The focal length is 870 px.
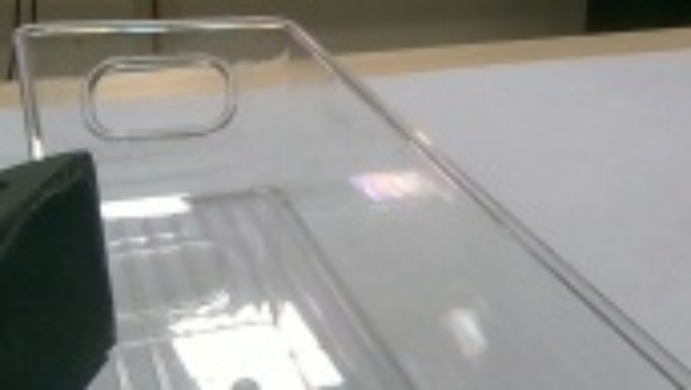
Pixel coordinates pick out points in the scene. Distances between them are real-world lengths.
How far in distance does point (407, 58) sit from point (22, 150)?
286 mm

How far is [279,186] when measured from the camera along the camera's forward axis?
35.6 centimetres

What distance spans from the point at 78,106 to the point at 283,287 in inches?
4.03

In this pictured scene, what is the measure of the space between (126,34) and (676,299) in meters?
0.22

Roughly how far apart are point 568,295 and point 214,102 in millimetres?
204

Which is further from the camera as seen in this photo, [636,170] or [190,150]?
[636,170]

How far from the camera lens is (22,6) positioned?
1.44 m

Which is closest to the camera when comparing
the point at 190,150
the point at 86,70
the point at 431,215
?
the point at 431,215

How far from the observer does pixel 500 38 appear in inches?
78.13

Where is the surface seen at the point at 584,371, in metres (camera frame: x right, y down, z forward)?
(0.048, 0.035, 0.174)

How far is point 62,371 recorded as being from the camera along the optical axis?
0.08 m

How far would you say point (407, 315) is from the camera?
10.31 inches

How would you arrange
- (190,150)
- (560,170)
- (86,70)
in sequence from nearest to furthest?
(86,70), (190,150), (560,170)

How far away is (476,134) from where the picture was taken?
43.5cm

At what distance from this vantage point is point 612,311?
16.4 centimetres

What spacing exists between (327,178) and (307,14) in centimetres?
145.8

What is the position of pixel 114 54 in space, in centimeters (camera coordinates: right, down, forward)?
(-8.3, -5.1, 32.0)

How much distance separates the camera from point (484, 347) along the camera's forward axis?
21.6 cm

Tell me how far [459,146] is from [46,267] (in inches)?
13.88

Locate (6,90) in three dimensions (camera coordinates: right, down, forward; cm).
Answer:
(-18.8, -5.9, 50.0)

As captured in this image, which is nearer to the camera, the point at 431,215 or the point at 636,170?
the point at 431,215

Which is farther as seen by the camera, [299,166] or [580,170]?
[580,170]

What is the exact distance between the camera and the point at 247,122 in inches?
13.63
